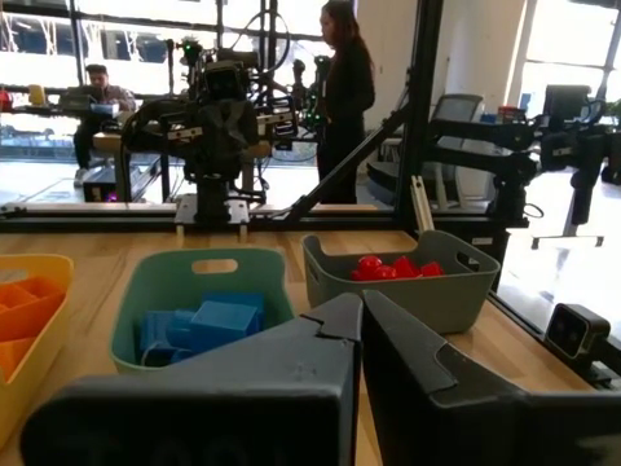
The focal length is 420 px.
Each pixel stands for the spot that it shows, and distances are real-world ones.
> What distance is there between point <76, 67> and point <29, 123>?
2.3 feet.
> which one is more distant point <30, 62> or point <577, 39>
Point <577, 39>.
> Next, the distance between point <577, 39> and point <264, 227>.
16.0 feet.
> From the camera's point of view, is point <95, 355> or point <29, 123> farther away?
Point <29, 123>.
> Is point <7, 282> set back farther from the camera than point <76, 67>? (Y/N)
N.
